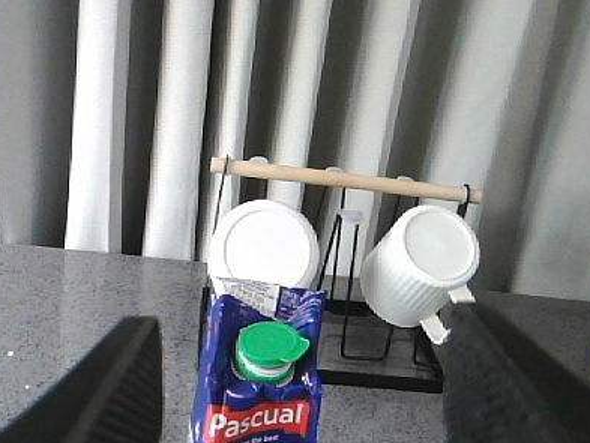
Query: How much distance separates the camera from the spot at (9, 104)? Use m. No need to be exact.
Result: Around 0.74 m
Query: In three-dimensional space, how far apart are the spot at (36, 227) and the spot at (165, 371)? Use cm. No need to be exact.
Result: Around 27 cm
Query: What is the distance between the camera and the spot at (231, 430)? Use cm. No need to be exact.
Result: Around 35 cm
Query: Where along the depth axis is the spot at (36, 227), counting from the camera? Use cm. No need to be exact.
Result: Around 82 cm
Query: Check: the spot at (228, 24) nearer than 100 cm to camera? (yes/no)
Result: Yes
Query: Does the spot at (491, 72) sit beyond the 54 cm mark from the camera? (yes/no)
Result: Yes
